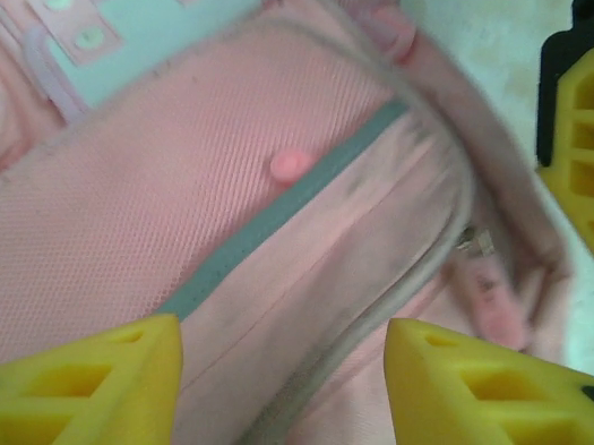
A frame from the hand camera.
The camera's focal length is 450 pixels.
fingertips → the bag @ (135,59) ... 164 mm.
